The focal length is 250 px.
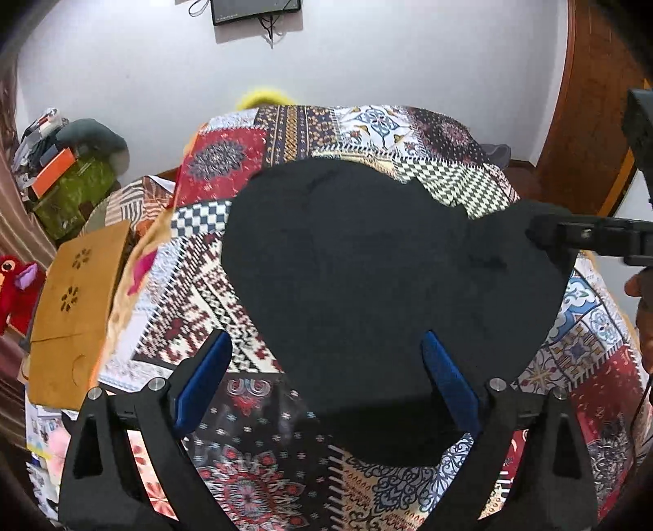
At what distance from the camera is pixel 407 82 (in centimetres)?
108.3

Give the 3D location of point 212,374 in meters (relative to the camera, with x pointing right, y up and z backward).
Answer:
(-0.047, -0.045, -0.087)

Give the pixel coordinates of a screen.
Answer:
(255, 10)

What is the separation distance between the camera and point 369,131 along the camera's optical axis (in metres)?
0.492

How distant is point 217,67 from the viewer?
0.871 meters

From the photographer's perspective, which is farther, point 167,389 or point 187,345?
point 187,345

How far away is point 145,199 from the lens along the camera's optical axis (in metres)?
0.673

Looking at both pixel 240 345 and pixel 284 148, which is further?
pixel 284 148

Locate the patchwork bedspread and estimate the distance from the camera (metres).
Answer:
[220, 286], 0.311 metres

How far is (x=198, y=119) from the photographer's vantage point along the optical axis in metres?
1.063

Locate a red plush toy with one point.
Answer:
(16, 286)

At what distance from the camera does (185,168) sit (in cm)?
41.1

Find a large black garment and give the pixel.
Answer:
[379, 278]

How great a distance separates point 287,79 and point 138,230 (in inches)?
39.30

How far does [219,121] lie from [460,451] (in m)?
0.703

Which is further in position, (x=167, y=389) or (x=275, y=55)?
(x=275, y=55)

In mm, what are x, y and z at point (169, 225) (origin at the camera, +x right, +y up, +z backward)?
(-340, 83, -458)

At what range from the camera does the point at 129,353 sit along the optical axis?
21.1 cm

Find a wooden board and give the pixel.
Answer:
(77,302)

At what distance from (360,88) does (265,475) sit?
4.883 ft

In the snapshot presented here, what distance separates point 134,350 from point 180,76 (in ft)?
4.363

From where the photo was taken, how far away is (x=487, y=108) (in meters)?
1.197
